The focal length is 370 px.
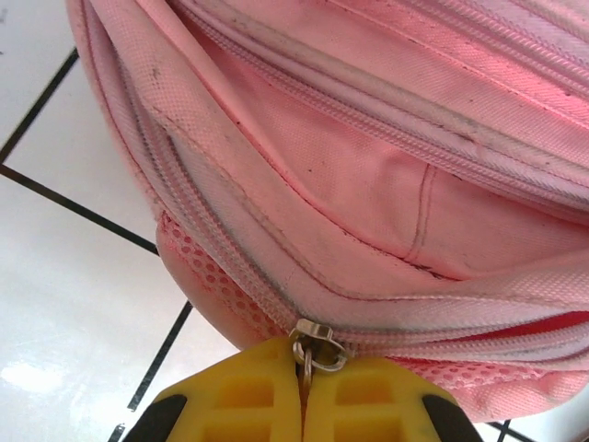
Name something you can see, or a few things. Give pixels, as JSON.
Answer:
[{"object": "student bag", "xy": [368, 184]}]

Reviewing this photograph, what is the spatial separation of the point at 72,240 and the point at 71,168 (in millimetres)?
32

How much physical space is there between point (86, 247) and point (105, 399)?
0.067 m

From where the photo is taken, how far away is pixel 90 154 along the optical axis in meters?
0.161

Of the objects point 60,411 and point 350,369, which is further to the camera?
point 60,411

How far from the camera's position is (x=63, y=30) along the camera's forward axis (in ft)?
0.527

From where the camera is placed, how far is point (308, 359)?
75 millimetres

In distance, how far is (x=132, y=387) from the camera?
0.530 feet

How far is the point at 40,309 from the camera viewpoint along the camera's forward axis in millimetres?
154

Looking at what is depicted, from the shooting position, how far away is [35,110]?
156 millimetres

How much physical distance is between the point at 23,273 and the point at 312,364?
14.2 cm

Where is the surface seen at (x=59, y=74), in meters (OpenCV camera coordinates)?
(-0.103, -0.066, 0.159)

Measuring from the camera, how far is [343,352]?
0.079 meters

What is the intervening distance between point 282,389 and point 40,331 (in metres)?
0.138

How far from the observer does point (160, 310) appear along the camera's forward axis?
16.6 cm

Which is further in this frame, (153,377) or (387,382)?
(153,377)

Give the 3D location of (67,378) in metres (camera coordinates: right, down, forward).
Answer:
(-0.097, 0.067, 0.155)
